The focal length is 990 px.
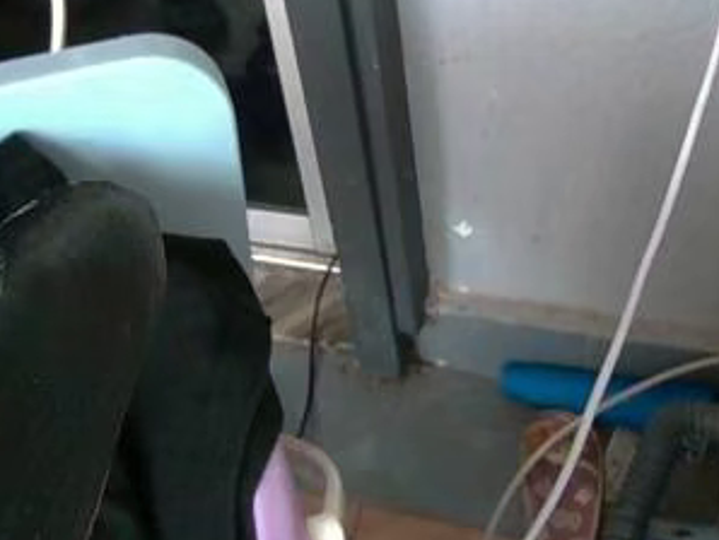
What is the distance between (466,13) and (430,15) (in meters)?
0.03

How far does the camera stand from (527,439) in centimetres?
101.9

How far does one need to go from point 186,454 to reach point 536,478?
71.4 centimetres

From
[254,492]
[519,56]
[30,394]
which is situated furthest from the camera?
[519,56]

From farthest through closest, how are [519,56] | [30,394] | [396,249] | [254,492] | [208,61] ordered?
[396,249]
[519,56]
[208,61]
[254,492]
[30,394]

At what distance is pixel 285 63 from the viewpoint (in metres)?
0.98

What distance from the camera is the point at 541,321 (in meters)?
1.03

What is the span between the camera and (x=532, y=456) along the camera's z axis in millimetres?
997

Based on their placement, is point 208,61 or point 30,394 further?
point 208,61

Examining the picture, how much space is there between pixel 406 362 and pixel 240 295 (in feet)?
2.40

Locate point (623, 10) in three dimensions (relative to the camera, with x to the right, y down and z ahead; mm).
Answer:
(216, -211, 772)

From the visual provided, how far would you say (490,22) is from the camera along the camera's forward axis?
82.4 centimetres

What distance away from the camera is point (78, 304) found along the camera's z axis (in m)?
0.08

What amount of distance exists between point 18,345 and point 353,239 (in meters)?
0.91

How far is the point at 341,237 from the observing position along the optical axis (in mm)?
985

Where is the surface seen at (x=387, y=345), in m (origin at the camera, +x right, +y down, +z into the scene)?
(0.032, 0.082, 1.071)

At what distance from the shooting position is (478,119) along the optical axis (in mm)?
897

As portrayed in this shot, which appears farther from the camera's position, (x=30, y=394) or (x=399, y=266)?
(x=399, y=266)

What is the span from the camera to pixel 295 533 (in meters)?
0.31

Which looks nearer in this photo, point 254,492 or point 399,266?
point 254,492

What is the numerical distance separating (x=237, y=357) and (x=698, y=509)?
28.22 inches

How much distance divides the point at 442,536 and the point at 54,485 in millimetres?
933

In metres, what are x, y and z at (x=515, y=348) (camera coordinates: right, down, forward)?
(0.169, 0.084, 1.056)
